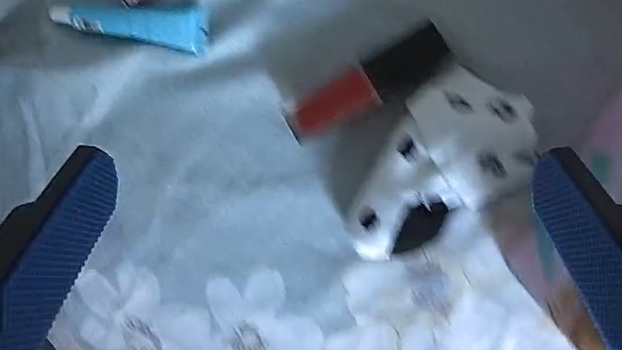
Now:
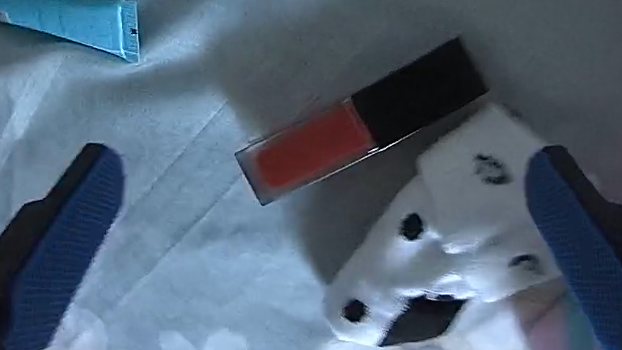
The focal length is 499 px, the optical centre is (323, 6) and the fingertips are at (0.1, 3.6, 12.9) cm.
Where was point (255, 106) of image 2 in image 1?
[293, 81]
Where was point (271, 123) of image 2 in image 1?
[305, 91]
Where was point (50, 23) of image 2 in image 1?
[138, 29]
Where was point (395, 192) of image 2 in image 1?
[392, 127]
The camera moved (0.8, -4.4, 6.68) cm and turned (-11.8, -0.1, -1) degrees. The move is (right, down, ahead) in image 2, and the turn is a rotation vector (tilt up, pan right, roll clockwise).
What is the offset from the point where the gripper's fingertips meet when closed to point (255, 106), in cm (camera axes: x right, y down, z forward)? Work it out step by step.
Same point in image 1: (293, 81)
Lens distortion: small
With the camera's turn undone = (293, 81) rotated by (11.8, 0.1, 1) degrees = (294, -23)
Shift in y = -23 - 106 = -129 px
Pixels from centre = -23 - 6 = -29 px
Depth = (focal length * move down - pixels from centre * move ahead) / shift = (499 * (-4.4) - (-29) * 6.68) / (-129) = (-2195.6 - (-193.72)) / (-129) = -2001.88 / (-129) = 15.5 cm
Right of the camera = (x - centre x) * depth / focal length = (255 - 323) * 15.5 / 499 = -2.1 cm
Down from the camera = (y - centre y) * depth / focal length = (106 - 6) * 15.5 / 499 = 3.1 cm
Offset = (right, down, depth) - fingertips = (-2.1, 3.1, 15.5) - (0.1, 3.6, 12.9) = (-2.2, -0.5, 2.6) cm
If I closed now, would that point be between the fingertips? no
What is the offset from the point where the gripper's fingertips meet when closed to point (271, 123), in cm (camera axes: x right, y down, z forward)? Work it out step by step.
Same point in image 1: (305, 91)
Lens distortion: small
With the camera's turn undone = (305, 91) rotated by (11.8, 0.1, 1) degrees = (306, -13)
Shift in y = -13 - 123 = -136 px
Pixels from centre = -13 - 6 = -19 px
Depth = (focal length * move down - pixels from centre * move ahead) / shift = (499 * (-4.4) - (-19) * 6.68) / (-136) = (-2195.6 - (-126.92)) / (-136) = -2068.68 / (-136) = 15.2 cm
Right of the camera = (x - centre x) * depth / focal length = (271 - 323) * 15.2 / 499 = -1.6 cm
Down from the camera = (y - centre y) * depth / focal length = (123 - 6) * 15.2 / 499 = 3.6 cm
Offset = (right, down, depth) - fingertips = (-1.6, 3.6, 15.2) - (0.1, 3.6, 12.9) = (-1.7, 0.0, 2.3) cm
If I closed now, would that point be between the fingertips? no
